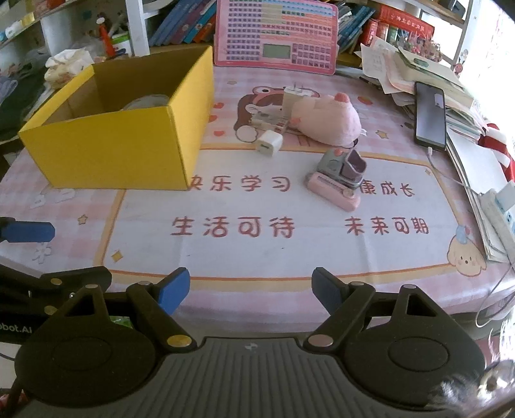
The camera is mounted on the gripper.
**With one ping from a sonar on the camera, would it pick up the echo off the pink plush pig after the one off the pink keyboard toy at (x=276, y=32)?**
no

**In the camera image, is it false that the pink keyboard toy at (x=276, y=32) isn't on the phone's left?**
yes

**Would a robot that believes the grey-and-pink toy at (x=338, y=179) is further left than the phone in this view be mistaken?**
no

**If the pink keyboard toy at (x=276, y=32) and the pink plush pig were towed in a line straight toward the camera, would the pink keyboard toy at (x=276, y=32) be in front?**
no

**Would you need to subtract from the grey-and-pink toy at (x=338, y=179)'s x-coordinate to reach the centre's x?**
yes

